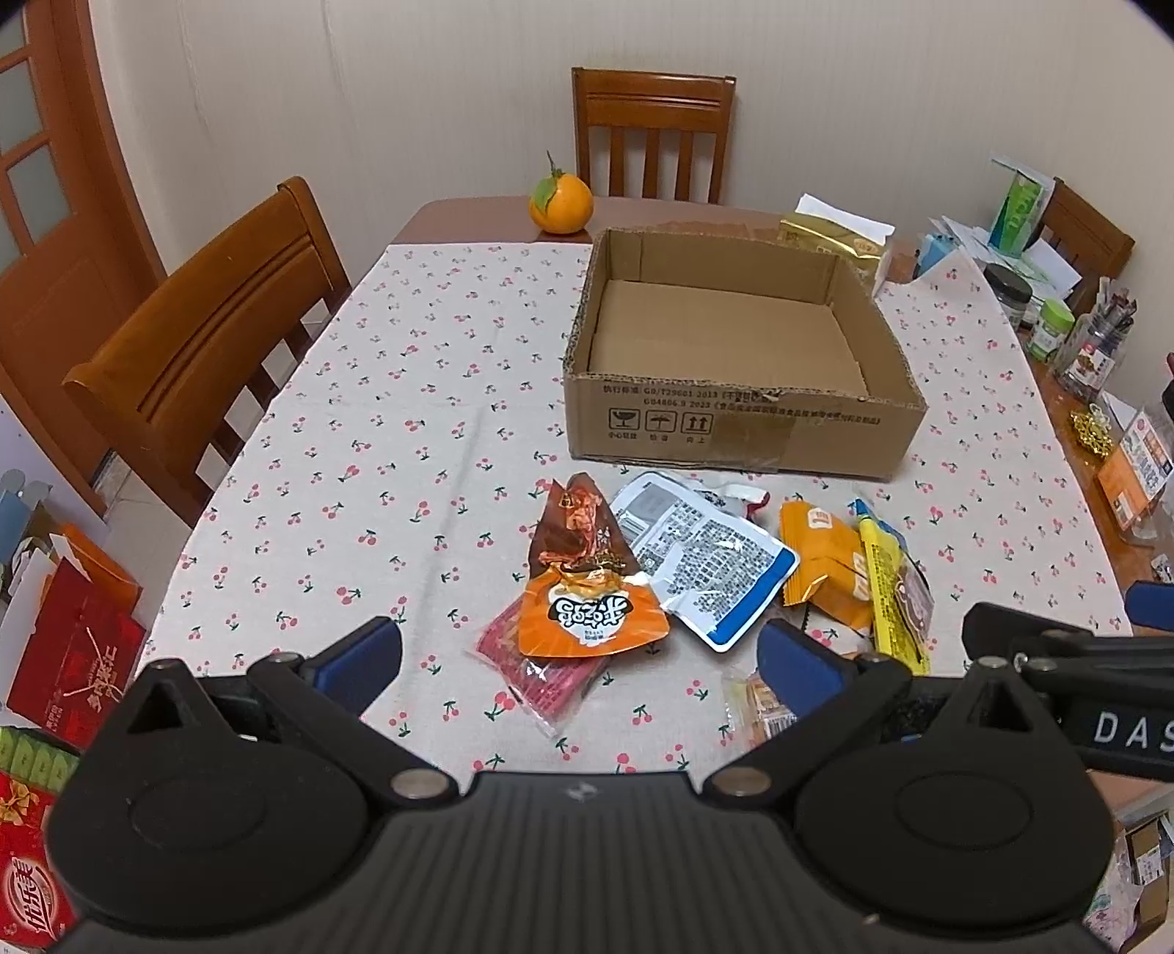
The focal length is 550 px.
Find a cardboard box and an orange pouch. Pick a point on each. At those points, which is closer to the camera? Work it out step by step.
Cardboard box: at (723, 352), depth ~ 44.4 cm
Orange pouch: at (588, 601), depth ~ 28.4 cm
Depths: 28.4 < 44.4
Closer to the camera: orange pouch
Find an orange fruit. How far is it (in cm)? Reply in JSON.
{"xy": [560, 203], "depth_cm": 57.8}
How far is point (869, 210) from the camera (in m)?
1.181
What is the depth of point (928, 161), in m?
1.021
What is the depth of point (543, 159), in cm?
120.9
